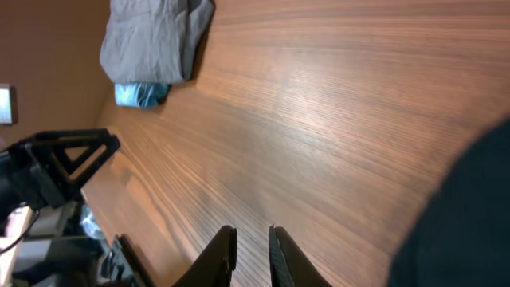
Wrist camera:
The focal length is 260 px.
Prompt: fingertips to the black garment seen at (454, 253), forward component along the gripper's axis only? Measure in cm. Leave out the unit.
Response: 8.3

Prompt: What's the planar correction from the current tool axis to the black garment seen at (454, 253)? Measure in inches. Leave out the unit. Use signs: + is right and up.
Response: (+6.5, -3.9)

